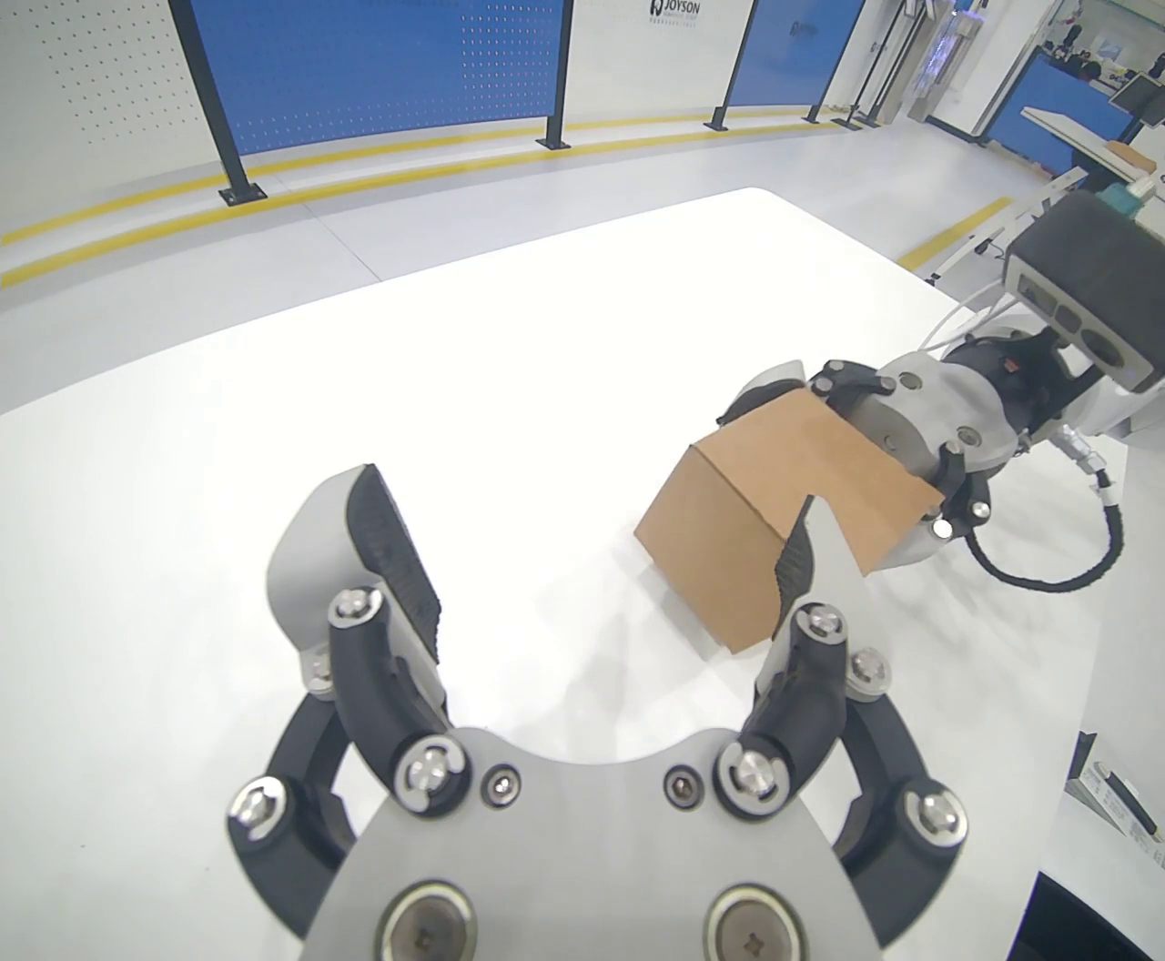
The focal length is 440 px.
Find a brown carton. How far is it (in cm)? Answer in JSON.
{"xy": [717, 525], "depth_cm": 18.4}
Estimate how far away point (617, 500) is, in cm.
28.4
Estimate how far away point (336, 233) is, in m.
1.461
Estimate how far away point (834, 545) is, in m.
0.102
